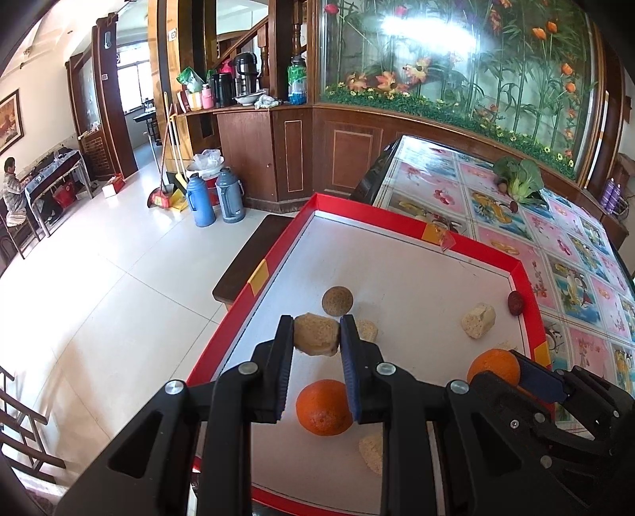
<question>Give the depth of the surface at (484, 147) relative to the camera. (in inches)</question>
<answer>38.2</answer>
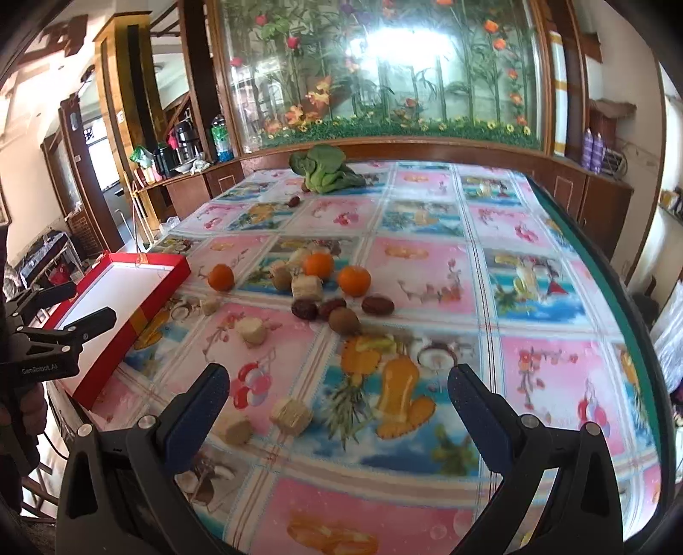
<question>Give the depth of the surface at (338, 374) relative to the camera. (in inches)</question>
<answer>7.8</answer>
